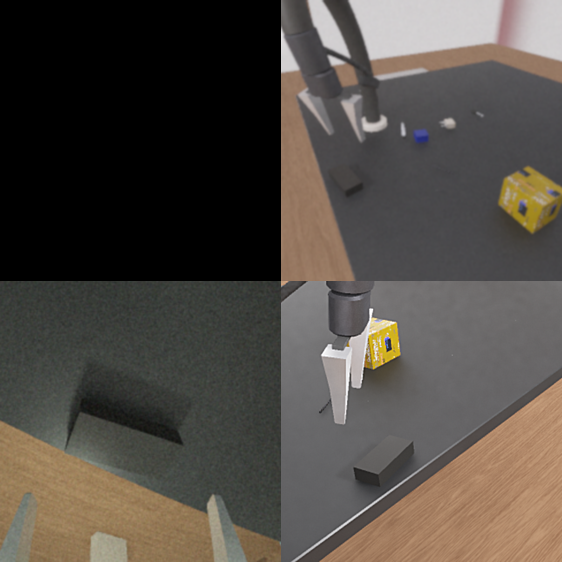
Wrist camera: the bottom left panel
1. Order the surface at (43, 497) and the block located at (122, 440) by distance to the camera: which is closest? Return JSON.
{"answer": "block located at (122, 440)"}
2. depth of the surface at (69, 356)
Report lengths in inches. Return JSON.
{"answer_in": 7.9}
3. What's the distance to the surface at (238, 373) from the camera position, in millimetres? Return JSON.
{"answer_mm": 225}
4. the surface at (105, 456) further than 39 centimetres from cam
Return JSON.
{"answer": false}
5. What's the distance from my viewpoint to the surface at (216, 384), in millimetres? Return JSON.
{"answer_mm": 229}
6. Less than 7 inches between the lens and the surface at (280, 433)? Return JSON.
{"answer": false}
